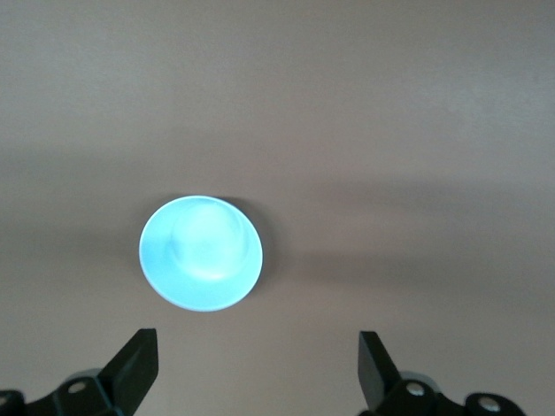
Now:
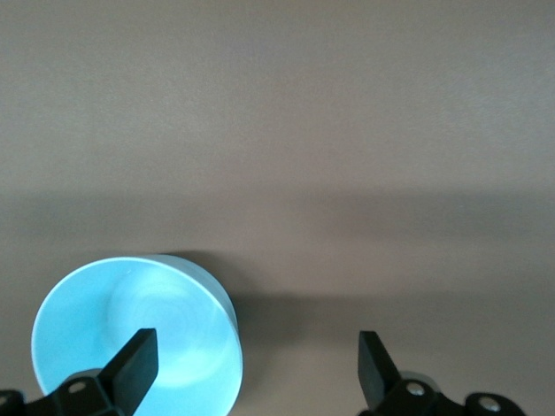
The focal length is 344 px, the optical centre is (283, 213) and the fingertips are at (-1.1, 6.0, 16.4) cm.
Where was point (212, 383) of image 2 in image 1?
[238, 277]
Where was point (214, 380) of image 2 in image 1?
[238, 276]
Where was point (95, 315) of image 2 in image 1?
[167, 233]
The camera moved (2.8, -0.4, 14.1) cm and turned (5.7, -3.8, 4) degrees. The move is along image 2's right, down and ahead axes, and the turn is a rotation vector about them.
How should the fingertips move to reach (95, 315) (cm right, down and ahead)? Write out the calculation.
Same point in image 1: (167, 233)
Lens distortion: small
Without the rotation = (167, 233) rotated by (-5.7, 3.8, -4) degrees = (194, 274)
Disparity in x = 194 - 95 = 99 px
Pixels from centre = 194 - 283 = -89 px
Depth = (focal length · move right - pixels from centre · move ahead) / disparity = (344 · 2.8 - (-89) · 14.1) / 99 = (963.2 - (-1254.9)) / 99 = 2218.1 / 99 = 22.4 cm
Right of the camera ≈ -12.5 cm
Down from the camera ≈ 6.7 cm
From the fingertips = (right, down, depth) - fingertips = (-12.5, 6.7, 22.4) - (-1.1, 6.0, 16.4) = (-11.4, 0.7, 6.0) cm
Between the fingers? no
